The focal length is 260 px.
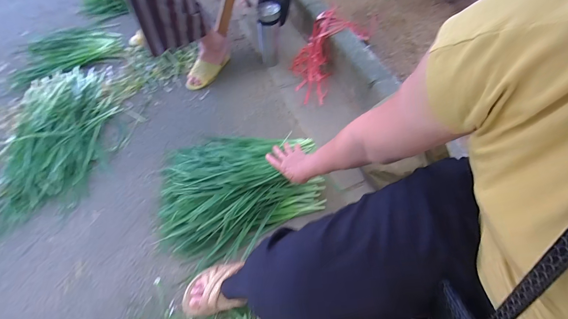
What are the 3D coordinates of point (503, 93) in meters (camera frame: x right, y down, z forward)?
(0.156, -0.047, 0.183)

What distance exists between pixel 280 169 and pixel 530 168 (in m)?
0.543

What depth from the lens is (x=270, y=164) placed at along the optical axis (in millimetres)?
716

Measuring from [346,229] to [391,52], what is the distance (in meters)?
0.995

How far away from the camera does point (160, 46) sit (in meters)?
0.836

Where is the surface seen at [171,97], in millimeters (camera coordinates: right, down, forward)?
(-451, -248, 1028)

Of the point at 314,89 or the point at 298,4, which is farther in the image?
the point at 298,4

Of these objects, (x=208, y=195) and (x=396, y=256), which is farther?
(x=208, y=195)

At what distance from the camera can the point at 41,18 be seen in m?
1.374

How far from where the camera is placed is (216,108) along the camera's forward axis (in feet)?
3.155

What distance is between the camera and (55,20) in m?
1.391

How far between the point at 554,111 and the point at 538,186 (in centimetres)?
5.6

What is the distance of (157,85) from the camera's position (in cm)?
104.7

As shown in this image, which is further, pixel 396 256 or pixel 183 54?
pixel 183 54

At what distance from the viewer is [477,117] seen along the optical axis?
0.212 metres

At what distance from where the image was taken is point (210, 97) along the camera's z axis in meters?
0.987

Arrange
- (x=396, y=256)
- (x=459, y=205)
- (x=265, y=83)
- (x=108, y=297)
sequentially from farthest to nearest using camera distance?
(x=265, y=83), (x=108, y=297), (x=459, y=205), (x=396, y=256)

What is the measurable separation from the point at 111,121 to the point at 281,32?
0.761 m

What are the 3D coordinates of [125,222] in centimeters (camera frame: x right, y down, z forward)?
(-47.4, 19.0, 76.8)

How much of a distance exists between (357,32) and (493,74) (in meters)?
1.036

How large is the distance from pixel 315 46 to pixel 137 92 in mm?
735

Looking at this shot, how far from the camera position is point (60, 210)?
77.5cm

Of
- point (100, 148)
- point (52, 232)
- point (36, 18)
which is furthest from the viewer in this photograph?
point (36, 18)
